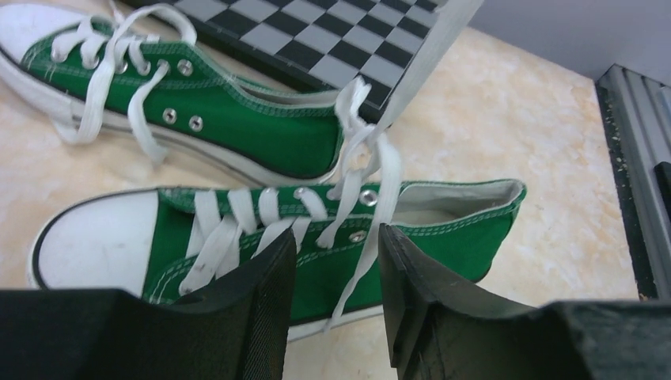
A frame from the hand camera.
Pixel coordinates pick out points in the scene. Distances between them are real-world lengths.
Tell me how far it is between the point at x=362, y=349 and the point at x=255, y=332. 15 cm
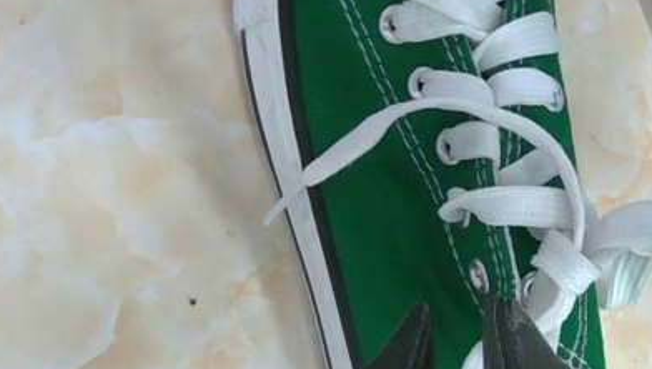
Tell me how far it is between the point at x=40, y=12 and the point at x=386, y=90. 9 cm
